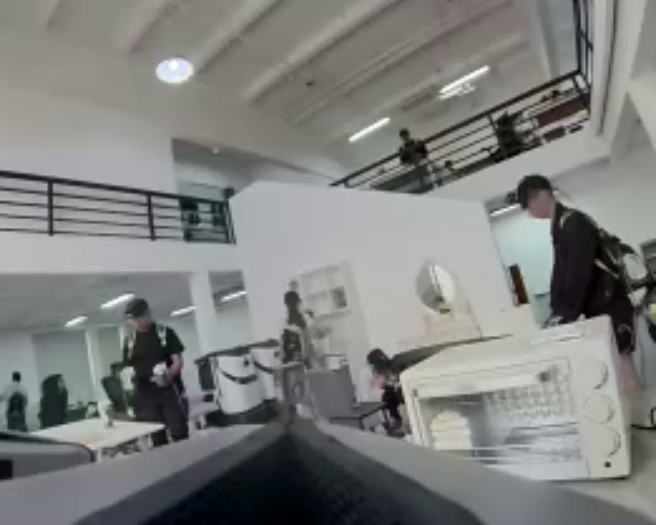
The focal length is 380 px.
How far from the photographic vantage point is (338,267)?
4771 millimetres

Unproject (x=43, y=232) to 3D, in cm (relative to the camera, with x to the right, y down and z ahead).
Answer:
(-331.0, -32.3, 374.4)

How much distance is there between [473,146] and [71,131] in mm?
5565

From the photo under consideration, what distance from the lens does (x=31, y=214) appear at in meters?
3.640

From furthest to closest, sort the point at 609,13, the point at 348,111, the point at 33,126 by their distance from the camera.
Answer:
the point at 348,111 > the point at 33,126 > the point at 609,13

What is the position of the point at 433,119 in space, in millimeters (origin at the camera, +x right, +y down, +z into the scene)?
(1907, -2523, 6427)

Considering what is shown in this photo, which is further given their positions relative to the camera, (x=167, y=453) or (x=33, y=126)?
(x=33, y=126)

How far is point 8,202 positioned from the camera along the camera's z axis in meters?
3.430

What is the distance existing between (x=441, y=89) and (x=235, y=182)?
403.8cm

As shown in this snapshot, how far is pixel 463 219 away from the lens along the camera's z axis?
4.117 metres

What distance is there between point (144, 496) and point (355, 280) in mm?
4595

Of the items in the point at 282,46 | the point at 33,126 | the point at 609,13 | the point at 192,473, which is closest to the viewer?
the point at 192,473

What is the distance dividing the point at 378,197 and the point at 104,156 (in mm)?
3694

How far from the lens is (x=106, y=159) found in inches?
179.08

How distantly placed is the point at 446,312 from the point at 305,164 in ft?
14.213

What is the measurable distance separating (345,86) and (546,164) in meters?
3.719

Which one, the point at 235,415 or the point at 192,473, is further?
the point at 235,415

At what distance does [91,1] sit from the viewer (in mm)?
3727

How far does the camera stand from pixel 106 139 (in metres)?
4.564

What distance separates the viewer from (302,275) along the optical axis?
5.026 meters

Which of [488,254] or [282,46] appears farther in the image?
[282,46]

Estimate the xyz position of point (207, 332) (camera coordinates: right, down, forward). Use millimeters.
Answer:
(-1714, 1025, 5240)

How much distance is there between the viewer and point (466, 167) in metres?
5.235
